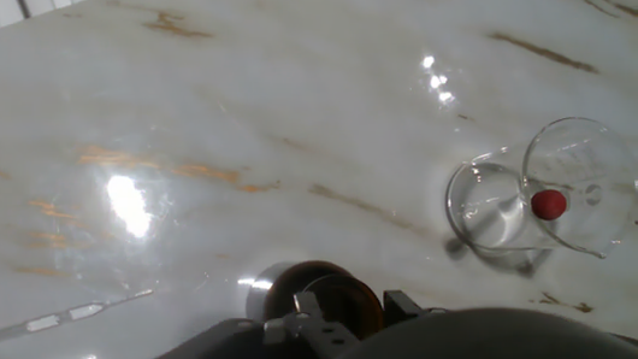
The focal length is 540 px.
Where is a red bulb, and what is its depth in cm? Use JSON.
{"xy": [548, 201], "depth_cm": 24.5}
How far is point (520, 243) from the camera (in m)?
0.375
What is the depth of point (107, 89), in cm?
34.3
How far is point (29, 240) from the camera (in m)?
0.322
